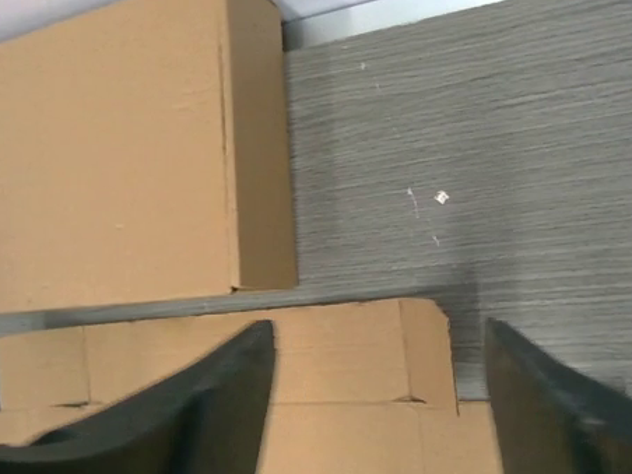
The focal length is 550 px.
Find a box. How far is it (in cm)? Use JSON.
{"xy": [118, 165], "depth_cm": 32.1}
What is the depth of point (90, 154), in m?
0.329
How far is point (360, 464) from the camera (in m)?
0.323
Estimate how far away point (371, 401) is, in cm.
32.1
